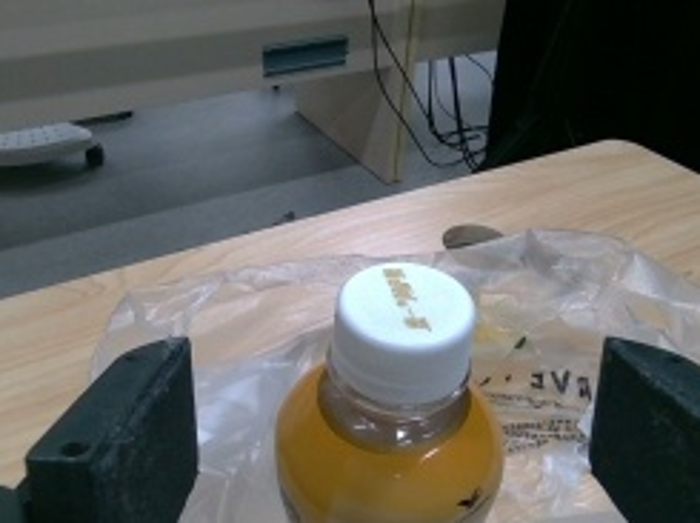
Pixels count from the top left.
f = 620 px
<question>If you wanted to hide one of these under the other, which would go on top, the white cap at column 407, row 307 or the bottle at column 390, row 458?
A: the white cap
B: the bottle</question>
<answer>B</answer>
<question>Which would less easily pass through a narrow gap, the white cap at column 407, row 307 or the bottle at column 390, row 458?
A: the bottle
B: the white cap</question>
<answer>A</answer>
